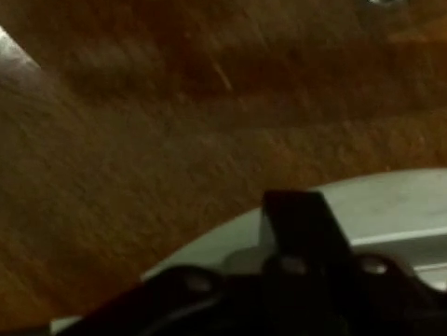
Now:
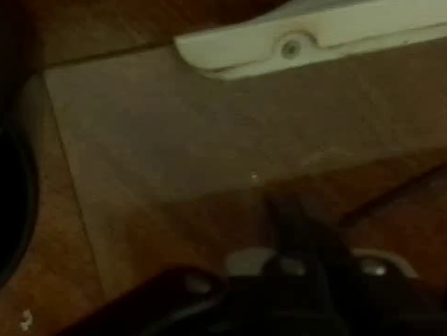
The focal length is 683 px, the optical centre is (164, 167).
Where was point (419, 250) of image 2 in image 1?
out of view
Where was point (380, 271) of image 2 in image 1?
on the gripper
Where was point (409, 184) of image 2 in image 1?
hidden
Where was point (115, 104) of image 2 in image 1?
[6, 194]
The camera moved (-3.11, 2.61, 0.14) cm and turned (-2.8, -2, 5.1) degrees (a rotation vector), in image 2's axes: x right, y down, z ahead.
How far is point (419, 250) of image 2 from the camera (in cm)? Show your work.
Same point in image 1: out of view, so can't triangulate
Estimated depth ≈ 30.8 cm
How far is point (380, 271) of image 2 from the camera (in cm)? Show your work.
Same point in image 1: it moves with the camera, so can't triangulate
Estimated depth ≈ 12.7 cm
